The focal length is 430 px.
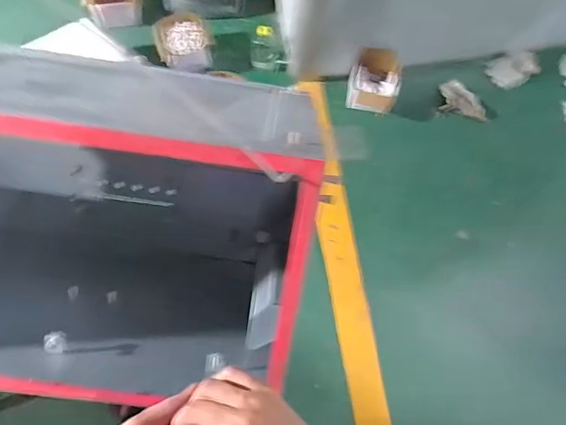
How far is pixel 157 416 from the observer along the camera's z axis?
1.169 ft

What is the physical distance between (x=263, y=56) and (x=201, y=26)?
22.4cm

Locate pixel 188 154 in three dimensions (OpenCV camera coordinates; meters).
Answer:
(-0.076, -0.047, 0.347)

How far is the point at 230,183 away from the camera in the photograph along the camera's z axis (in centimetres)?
70.1

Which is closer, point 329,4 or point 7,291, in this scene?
point 7,291

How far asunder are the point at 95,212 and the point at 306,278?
75.4 cm

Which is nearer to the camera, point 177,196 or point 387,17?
point 177,196

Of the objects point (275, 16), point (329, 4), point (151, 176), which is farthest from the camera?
point (275, 16)

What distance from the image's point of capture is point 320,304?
1.305 metres

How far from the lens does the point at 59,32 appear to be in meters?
1.337

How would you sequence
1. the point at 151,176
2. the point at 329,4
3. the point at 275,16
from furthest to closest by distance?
the point at 275,16, the point at 329,4, the point at 151,176

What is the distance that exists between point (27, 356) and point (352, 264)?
2.826 feet

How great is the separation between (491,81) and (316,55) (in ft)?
2.180

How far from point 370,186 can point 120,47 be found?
93.1cm

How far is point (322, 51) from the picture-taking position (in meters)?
1.419

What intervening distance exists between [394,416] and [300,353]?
31.1 cm

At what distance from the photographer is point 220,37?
156.1cm

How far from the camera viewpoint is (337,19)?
1.374 m

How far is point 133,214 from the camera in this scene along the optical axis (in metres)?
0.709

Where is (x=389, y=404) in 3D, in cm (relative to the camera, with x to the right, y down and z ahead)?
(30.8, 55.8, 125.2)

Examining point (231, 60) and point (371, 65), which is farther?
point (231, 60)

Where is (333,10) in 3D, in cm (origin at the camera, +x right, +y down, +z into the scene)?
(15.9, -63.7, 135.9)

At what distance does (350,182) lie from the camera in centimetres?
141.2
